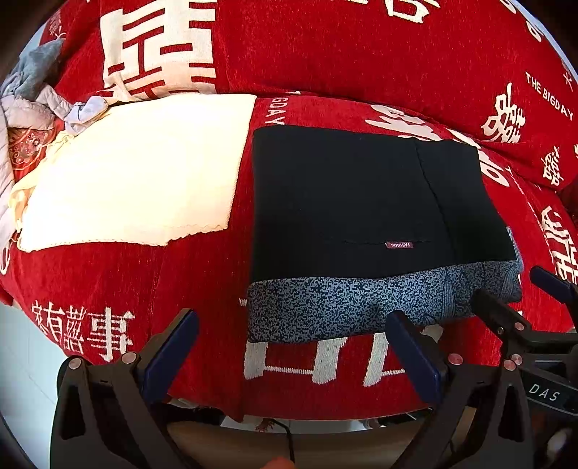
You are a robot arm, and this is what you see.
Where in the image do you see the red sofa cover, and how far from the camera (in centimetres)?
(202, 274), 20 centimetres
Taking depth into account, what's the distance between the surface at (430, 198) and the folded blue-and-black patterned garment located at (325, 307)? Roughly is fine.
13 centimetres.
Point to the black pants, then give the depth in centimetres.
(347, 195), 16 centimetres
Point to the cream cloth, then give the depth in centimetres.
(137, 173), 25 centimetres
